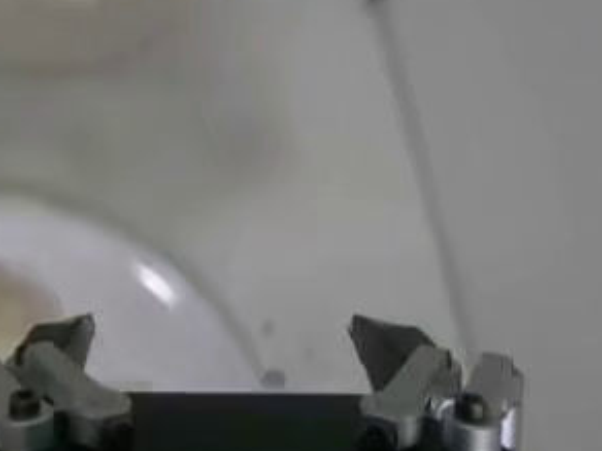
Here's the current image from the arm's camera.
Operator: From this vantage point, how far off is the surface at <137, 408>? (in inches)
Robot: about 6.3 in
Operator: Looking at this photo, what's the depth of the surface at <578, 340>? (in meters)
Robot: about 0.440 m
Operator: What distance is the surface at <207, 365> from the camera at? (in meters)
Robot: about 0.371 m
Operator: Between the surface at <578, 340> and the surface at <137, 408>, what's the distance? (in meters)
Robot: about 0.346 m
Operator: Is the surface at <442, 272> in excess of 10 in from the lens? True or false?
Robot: true
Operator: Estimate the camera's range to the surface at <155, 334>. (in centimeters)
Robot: about 36.2 cm
